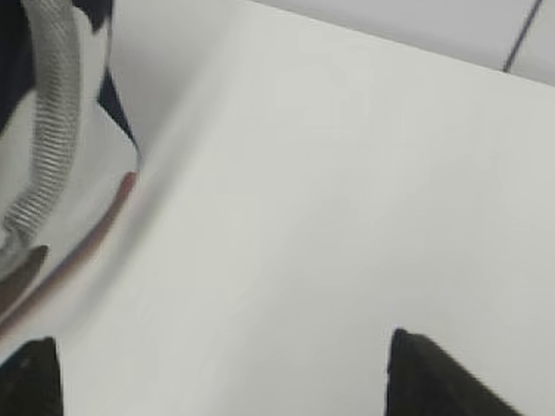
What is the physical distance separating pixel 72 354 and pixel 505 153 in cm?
27.8

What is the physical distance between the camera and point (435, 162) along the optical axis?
1.424 ft

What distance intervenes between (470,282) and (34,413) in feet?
1.036

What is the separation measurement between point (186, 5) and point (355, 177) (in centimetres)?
17.6

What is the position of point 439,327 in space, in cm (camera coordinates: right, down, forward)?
(8.1, 6.0, 36.5)

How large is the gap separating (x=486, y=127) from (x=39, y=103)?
29.2 cm

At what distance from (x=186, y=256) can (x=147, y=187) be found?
5.0 cm

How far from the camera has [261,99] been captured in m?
0.447

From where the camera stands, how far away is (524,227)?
16.23 inches

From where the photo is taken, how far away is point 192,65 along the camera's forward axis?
45.8 cm

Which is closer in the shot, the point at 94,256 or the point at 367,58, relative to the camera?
the point at 94,256

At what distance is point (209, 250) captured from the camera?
37.4 centimetres

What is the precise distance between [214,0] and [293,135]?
130 mm

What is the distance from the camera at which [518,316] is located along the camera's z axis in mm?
376

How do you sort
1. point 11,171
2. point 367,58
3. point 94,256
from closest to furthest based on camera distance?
point 11,171 → point 94,256 → point 367,58

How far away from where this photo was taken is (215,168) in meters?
0.409

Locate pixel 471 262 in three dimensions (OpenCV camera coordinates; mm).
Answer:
(103, 29, 392)

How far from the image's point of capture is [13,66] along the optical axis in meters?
0.249

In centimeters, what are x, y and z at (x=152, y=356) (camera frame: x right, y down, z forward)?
(-5.9, 7.0, 33.3)

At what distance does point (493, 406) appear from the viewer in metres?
0.095

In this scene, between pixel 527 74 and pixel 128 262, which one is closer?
pixel 128 262

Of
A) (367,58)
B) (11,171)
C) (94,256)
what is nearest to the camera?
(11,171)

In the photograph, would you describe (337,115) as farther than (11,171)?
Yes
